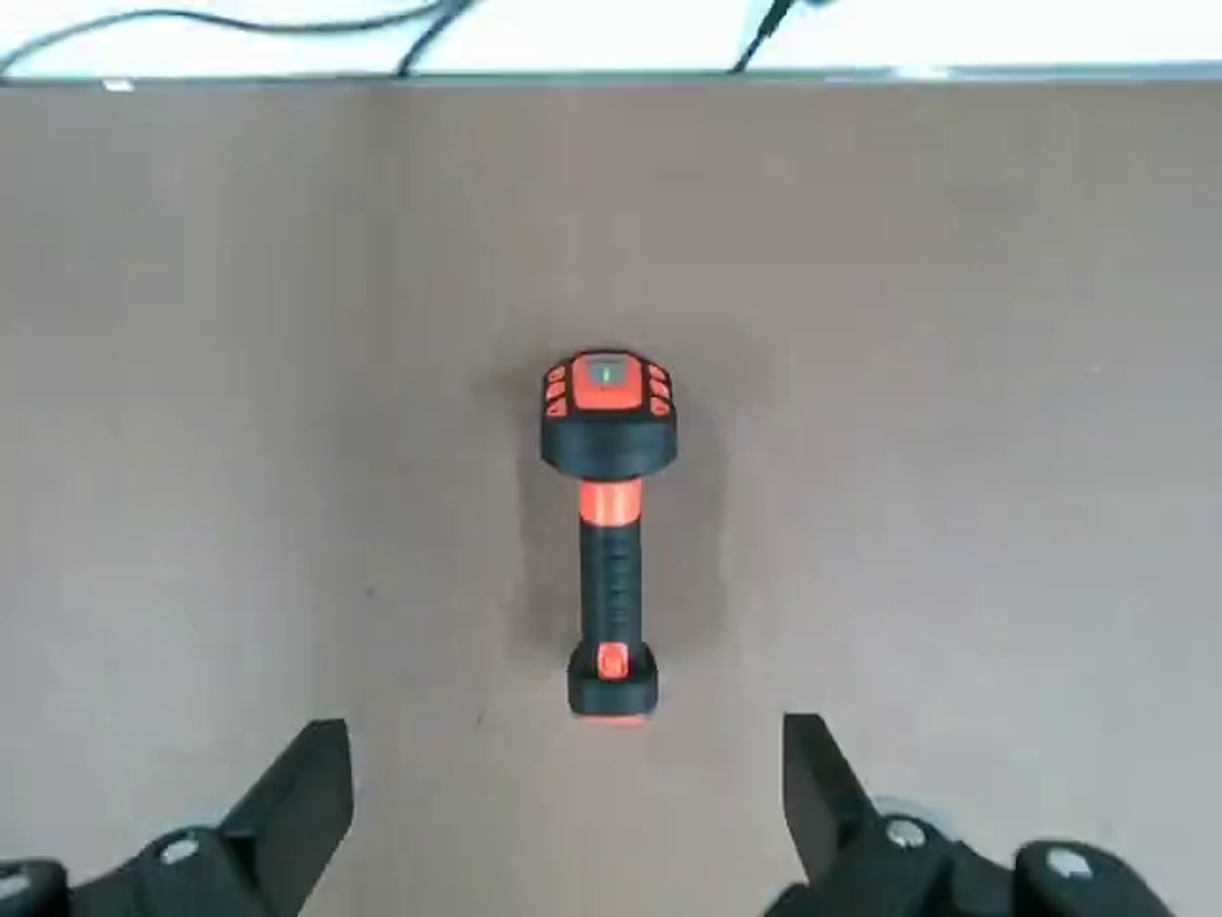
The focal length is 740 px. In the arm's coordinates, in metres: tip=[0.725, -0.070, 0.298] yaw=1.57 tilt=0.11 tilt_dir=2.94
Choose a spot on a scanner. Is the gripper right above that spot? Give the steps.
Scanner: pixel (608, 526)
Going straight down, the gripper lands at: (589, 564)
Offset right in the image ≈ 0.010 m
Offset up in the image ≈ 0.020 m
Image right, in the arm's axes = (cos(yaw), sin(yaw)) = (cos(1.57), sin(1.57)) = (0.001, 1.000)
Image up, in the arm's axes = (-sin(yaw), cos(yaw)) = (-1.000, 0.001)
Move = offset right * image right + offset up * image up = 0.010 * (0.001, 1.000) + 0.020 * (-1.000, 0.001) = (-0.020, 0.010) m
Target = tip + move = (0.725, -0.070) + (-0.020, 0.010) = (0.705, -0.060) m
Distance to move = sqrt((-0.020)^2 + 0.010^2) = 0.022 m
Lined up (within 0.02 m)? 0.022 >= 0.02, so no
